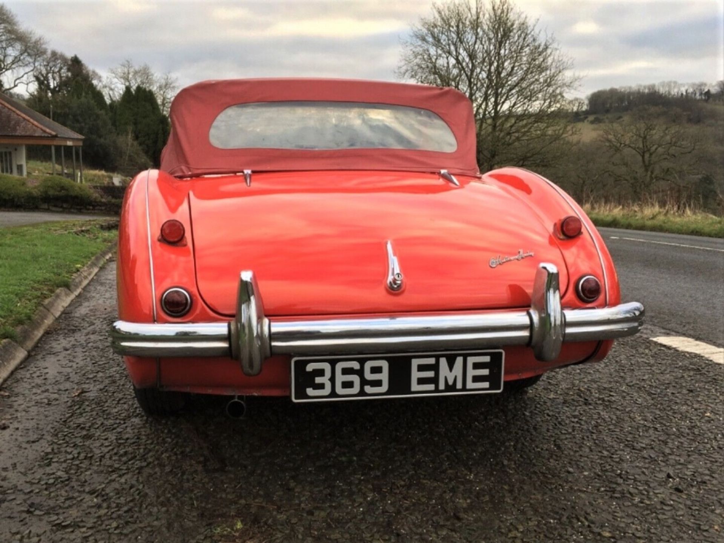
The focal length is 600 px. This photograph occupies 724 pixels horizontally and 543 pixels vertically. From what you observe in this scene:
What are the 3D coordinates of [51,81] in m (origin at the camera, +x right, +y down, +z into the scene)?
(-28.09, -17.26, 54.25)

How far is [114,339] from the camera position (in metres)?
2.00

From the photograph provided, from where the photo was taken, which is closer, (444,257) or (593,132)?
(444,257)

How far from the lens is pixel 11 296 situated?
435 cm

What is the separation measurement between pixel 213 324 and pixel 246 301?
0.15 m

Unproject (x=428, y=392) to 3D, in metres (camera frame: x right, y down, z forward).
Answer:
(0.23, 0.42, 2.10)

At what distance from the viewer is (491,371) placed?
2.12 metres

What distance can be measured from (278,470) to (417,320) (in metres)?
0.81

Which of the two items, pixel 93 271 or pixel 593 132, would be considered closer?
pixel 93 271

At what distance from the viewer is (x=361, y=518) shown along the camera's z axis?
1932mm

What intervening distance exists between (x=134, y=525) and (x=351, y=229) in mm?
1247

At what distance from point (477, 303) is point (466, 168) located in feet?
4.69

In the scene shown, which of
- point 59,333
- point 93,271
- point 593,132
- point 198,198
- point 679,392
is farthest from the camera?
point 593,132

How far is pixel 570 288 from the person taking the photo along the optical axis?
7.30ft

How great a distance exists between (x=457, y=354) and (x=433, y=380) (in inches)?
4.8

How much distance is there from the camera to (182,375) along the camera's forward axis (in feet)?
6.79

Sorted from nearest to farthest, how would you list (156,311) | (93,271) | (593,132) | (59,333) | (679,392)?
(156,311)
(679,392)
(59,333)
(93,271)
(593,132)

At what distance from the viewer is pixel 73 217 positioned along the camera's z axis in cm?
1659

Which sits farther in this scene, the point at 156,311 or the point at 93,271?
the point at 93,271

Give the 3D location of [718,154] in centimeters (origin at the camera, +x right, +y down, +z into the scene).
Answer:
(2041, -667, 3425)

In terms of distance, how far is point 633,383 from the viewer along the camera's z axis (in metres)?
3.25

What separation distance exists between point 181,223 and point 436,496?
1340 millimetres

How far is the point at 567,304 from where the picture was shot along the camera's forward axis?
7.22 ft
